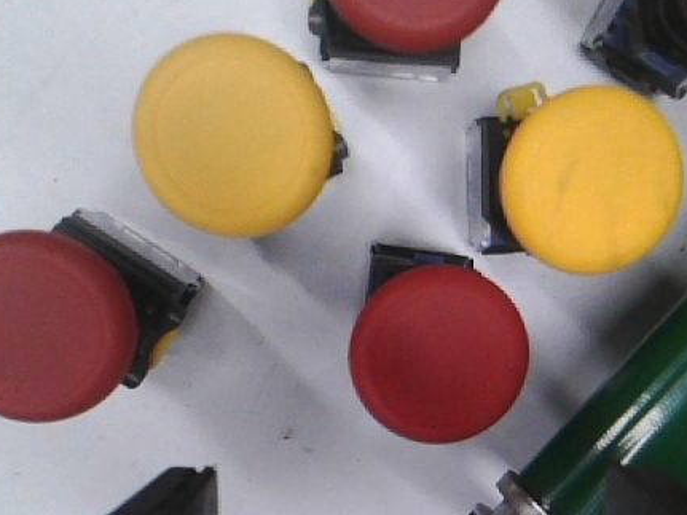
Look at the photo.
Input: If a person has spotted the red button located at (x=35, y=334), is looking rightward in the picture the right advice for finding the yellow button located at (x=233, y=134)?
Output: yes
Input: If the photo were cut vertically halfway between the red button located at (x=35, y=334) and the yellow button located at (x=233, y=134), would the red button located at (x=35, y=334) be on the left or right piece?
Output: left
